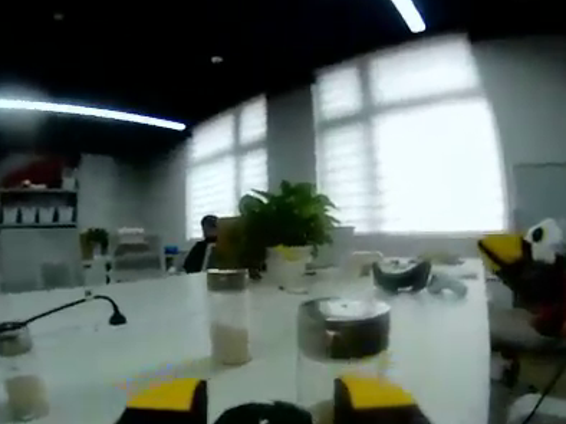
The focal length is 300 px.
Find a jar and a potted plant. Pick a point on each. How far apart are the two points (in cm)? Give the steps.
Jar: at (227, 283), depth: about 36.5 cm
Potted plant: at (288, 222), depth: about 105.2 cm
Offset across the image: about 17.3 cm
Depth offset = 105.2 - 36.5 = 68.7 cm
Straight-line distance = sqrt(offset across the image^2 + depth offset^2) = sqrt(17.3^2 + 68.7^2) = 70.8 cm
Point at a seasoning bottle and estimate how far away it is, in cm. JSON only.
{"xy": [342, 334], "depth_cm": 14.5}
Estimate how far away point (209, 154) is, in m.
4.052
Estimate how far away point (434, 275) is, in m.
0.755
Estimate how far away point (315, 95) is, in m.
2.841
